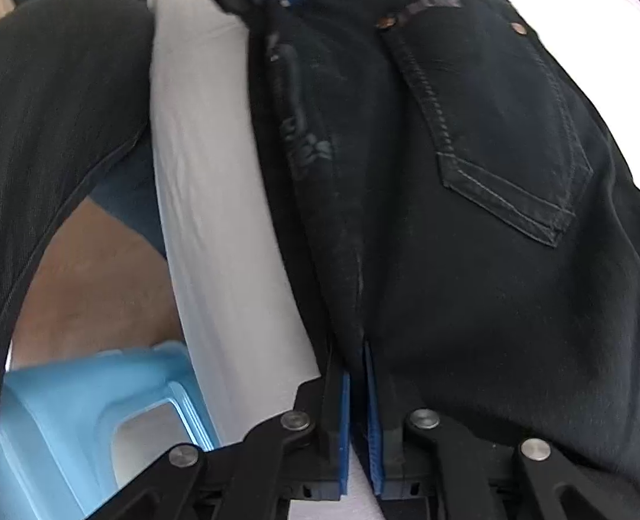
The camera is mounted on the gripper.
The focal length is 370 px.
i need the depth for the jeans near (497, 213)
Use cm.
approx. 15.3 centimetres

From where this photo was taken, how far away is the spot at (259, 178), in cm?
approx. 16.0 centimetres

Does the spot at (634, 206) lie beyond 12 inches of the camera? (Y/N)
N

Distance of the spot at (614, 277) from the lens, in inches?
approx. 5.7 inches

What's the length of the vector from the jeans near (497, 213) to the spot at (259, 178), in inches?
approx. 4.3 inches

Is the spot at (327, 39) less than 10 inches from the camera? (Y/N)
Y

